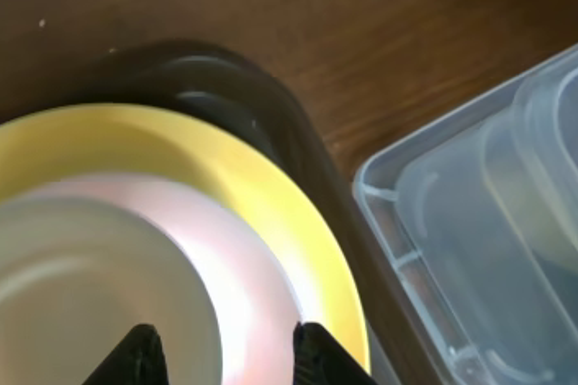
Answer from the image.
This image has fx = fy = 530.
The straight-line distance between the gripper tips and the plate located at x=66, y=143 is 12.9 centimetres.
